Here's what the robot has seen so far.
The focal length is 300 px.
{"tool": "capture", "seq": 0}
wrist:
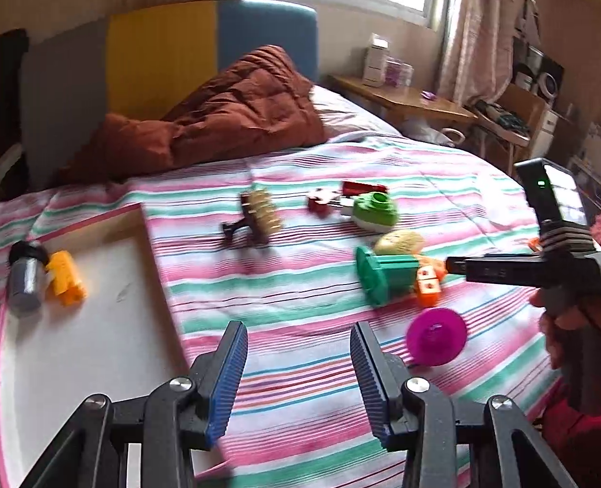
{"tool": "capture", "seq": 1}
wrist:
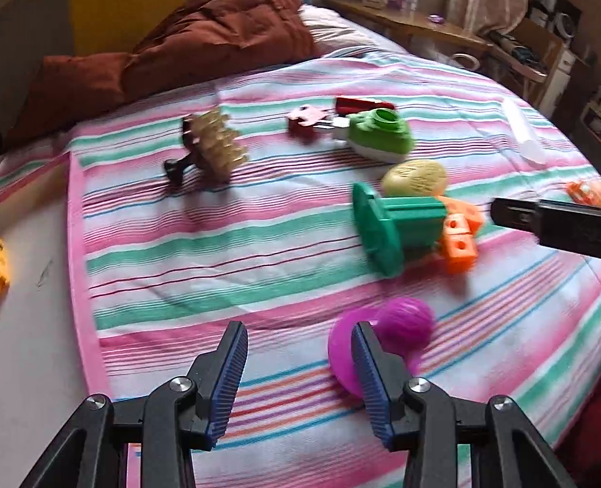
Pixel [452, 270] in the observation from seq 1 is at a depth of 19 cm.
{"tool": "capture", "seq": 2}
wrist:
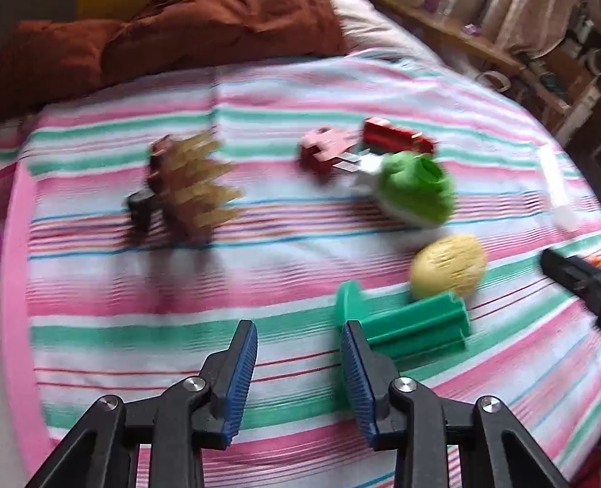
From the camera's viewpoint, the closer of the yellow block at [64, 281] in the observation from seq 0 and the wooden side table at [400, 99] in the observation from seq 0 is the yellow block.
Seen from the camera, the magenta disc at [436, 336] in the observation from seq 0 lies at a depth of 23 cm.
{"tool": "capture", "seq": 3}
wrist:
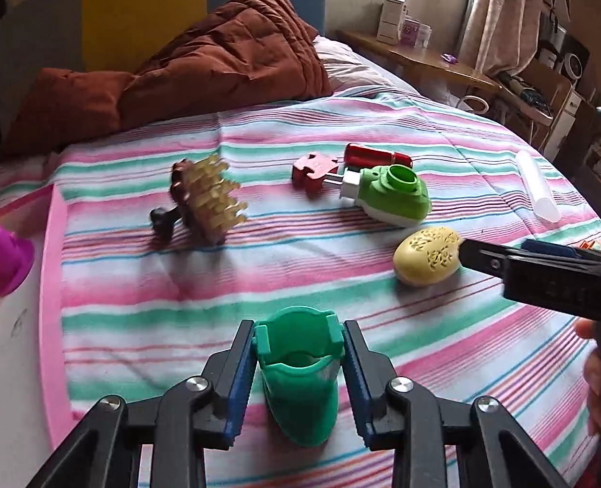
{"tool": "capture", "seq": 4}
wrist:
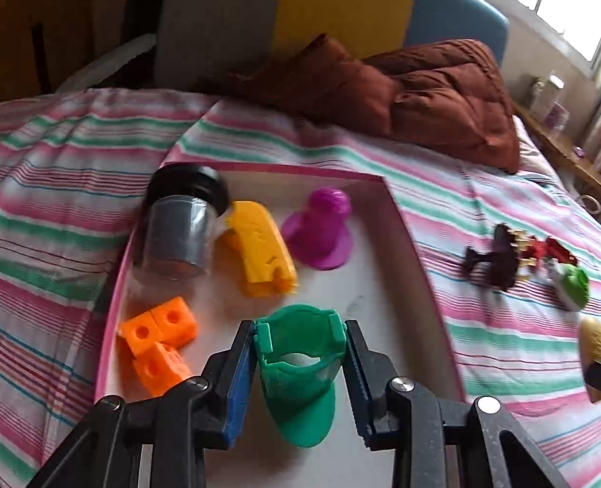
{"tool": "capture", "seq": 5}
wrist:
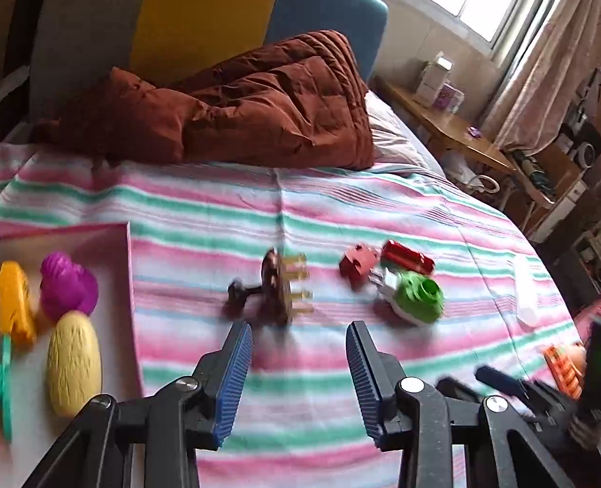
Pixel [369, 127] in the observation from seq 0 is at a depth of 68 cm.
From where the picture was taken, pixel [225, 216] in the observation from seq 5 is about 31 cm away.
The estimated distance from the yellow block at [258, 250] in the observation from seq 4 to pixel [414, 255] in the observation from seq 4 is 11 cm.
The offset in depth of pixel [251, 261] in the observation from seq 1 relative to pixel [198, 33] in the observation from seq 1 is -13 cm.
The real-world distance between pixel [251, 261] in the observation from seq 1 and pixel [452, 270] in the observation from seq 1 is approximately 14 cm.
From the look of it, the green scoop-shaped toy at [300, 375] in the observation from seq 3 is 10 cm from the camera.
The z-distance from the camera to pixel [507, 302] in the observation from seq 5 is 39 cm.
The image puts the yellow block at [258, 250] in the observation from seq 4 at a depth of 18 cm.
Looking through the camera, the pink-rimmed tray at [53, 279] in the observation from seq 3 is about 14 cm away.
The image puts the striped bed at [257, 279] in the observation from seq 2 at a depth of 16 cm.
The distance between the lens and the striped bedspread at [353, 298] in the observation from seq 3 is 19 cm.
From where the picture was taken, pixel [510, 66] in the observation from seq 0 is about 123 cm away.
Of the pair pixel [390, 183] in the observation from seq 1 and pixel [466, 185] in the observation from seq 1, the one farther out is pixel [466, 185] in the observation from seq 1.
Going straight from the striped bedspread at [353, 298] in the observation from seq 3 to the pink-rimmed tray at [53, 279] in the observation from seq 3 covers 20 cm.
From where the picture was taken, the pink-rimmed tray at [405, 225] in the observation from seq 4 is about 21 cm away.
